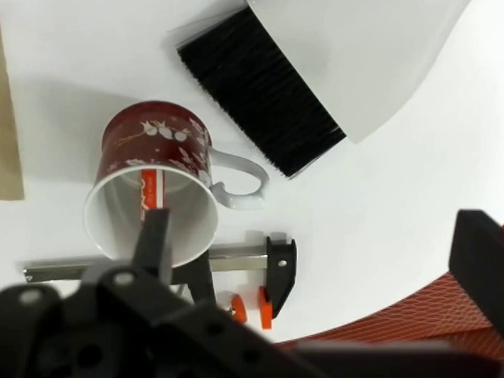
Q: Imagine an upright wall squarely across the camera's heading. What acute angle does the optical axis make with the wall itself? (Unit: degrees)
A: 37°
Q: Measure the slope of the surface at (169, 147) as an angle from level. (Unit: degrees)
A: 89°
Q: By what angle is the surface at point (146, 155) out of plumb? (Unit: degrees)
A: 3°
